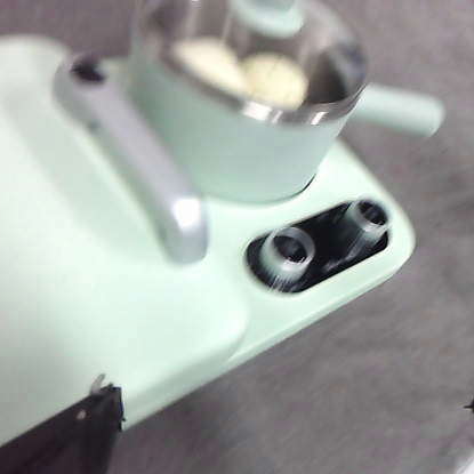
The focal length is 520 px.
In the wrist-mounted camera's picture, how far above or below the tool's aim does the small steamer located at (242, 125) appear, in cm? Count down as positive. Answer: -4.6
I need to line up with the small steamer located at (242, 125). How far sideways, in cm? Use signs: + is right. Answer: -3.5
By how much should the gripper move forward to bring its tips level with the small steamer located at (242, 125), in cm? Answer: 21.3
